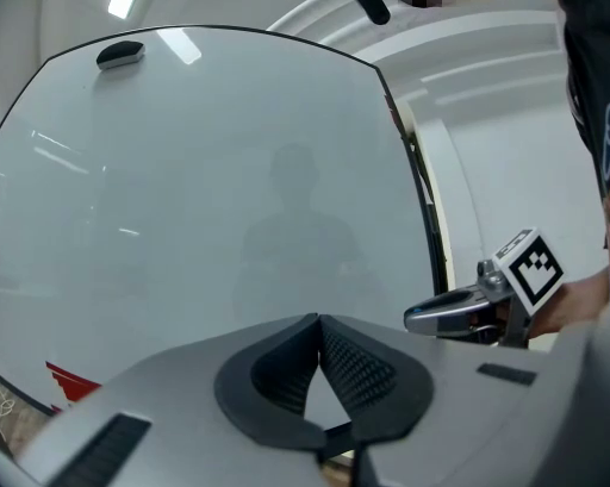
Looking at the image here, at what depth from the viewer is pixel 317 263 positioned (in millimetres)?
258

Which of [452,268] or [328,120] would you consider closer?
[328,120]

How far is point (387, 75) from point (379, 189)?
88.8 cm

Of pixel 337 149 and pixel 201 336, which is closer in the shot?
pixel 201 336

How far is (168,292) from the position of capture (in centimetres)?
19.5

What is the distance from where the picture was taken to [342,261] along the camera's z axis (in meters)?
0.27

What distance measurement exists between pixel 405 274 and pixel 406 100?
801 mm

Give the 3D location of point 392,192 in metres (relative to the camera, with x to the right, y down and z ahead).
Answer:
(0.174, -0.100, 0.322)

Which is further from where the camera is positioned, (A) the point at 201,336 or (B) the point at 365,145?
(B) the point at 365,145

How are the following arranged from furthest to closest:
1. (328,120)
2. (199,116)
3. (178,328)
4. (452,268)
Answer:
1. (452,268)
2. (328,120)
3. (199,116)
4. (178,328)

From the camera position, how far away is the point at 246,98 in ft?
0.85

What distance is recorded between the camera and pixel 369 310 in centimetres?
27.2

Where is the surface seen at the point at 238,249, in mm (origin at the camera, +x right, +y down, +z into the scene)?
(-86, 9, 229)

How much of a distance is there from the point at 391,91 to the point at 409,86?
0.09 metres

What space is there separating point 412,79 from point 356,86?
62.1 centimetres

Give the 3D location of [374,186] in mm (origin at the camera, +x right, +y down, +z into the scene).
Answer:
(131, -107, 310)

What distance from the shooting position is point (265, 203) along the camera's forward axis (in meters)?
0.25

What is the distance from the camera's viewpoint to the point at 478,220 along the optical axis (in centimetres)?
47.5

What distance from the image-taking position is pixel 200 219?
21.9 cm

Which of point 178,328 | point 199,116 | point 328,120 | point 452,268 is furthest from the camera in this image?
point 452,268

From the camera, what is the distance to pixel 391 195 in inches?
12.58

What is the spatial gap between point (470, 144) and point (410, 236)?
0.59 m

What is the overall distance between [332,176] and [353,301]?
20.6 centimetres
